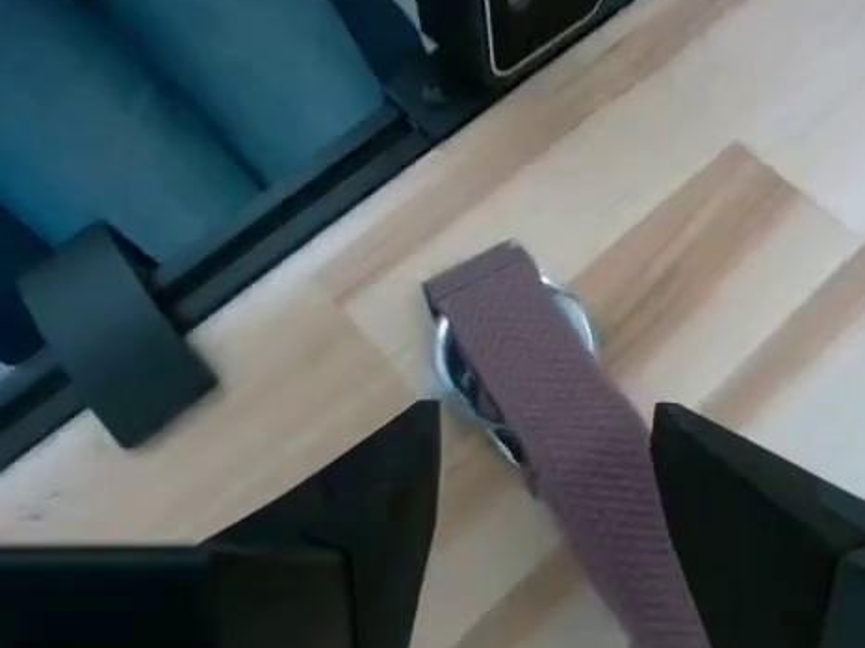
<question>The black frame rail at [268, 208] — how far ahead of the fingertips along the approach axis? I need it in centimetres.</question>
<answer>6.7</answer>
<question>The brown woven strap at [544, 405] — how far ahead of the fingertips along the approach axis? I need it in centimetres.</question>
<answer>1.1</answer>
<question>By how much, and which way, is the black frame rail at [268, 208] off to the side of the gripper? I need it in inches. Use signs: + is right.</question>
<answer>-2.8</answer>
